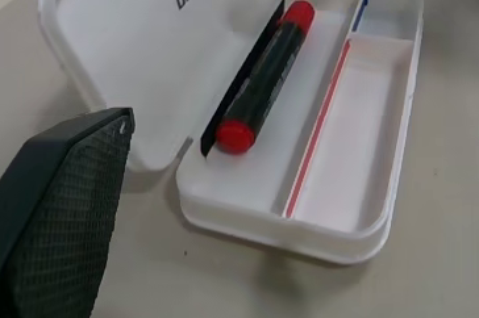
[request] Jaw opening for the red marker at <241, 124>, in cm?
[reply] 1.6 cm
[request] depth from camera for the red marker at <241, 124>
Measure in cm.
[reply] 21.8 cm
